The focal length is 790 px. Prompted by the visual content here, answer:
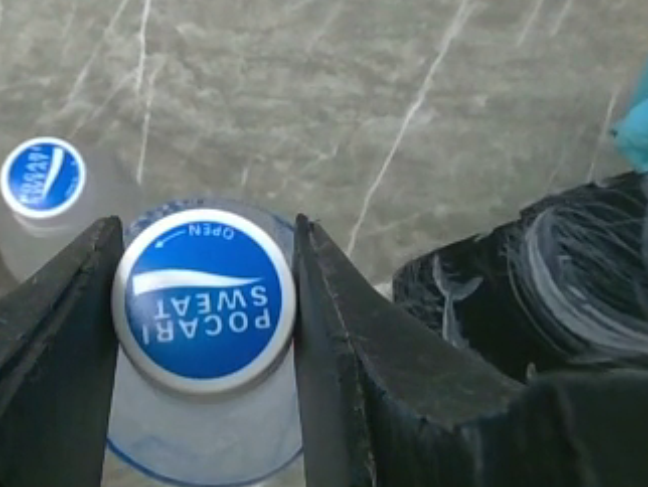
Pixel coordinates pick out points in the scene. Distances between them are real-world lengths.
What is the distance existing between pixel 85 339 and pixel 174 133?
389 millimetres

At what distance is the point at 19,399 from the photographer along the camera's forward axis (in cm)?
7.8

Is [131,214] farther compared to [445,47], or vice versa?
[445,47]

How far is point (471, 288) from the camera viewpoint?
27.5cm

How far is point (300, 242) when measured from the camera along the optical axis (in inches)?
5.21

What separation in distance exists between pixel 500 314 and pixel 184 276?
0.538 ft

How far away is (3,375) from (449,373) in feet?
0.146

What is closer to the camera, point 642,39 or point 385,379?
point 385,379

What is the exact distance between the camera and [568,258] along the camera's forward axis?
23.3 cm

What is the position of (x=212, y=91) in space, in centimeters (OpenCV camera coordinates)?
(-7.1, -9.7, 49.4)

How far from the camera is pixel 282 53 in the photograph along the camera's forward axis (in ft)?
1.658

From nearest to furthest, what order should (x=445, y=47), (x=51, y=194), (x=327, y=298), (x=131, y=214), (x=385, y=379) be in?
(x=385, y=379) → (x=327, y=298) → (x=51, y=194) → (x=131, y=214) → (x=445, y=47)

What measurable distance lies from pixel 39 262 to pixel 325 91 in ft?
0.832

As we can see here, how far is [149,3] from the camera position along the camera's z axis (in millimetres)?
503

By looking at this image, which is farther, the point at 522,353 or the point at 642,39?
the point at 642,39

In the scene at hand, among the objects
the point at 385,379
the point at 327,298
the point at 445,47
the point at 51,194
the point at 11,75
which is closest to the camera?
the point at 385,379

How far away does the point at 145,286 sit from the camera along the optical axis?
4.83 inches

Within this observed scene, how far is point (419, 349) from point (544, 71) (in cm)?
46.9

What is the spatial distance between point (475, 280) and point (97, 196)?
134 millimetres

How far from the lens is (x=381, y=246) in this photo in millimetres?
484

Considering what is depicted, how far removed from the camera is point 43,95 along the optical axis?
0.480 metres

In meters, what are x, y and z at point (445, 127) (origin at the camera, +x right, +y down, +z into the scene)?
(0.076, -0.074, 0.506)

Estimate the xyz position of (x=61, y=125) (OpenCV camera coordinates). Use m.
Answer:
(-0.164, -0.073, 0.477)
